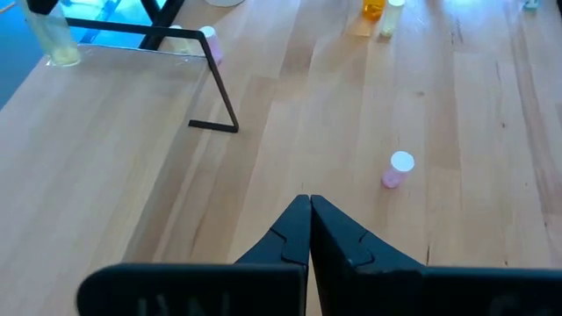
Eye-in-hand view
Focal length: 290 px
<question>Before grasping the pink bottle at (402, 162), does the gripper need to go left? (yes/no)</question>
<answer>No.</answer>
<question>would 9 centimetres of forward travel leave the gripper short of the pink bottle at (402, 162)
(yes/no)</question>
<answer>Yes.</answer>
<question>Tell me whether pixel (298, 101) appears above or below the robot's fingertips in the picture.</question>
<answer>Above.</answer>
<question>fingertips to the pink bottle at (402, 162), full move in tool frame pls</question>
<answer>Right by 12.7 centimetres, down by 5.9 centimetres and forward by 21.2 centimetres.</answer>
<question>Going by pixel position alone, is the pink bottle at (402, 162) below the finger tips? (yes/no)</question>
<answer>No.</answer>
